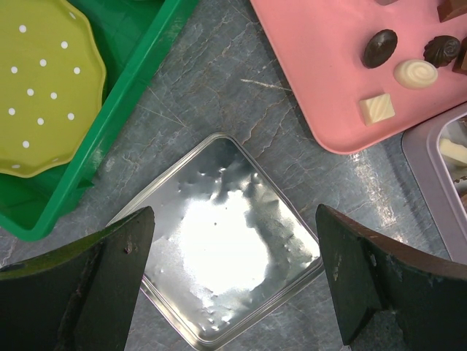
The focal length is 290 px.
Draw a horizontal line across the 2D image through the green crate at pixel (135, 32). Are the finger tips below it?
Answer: Yes
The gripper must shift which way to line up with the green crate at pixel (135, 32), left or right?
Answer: Left
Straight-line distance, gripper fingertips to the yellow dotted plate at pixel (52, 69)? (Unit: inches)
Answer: Approximately 10.8 inches
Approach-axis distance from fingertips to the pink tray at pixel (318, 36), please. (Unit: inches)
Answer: Approximately 8.1 inches
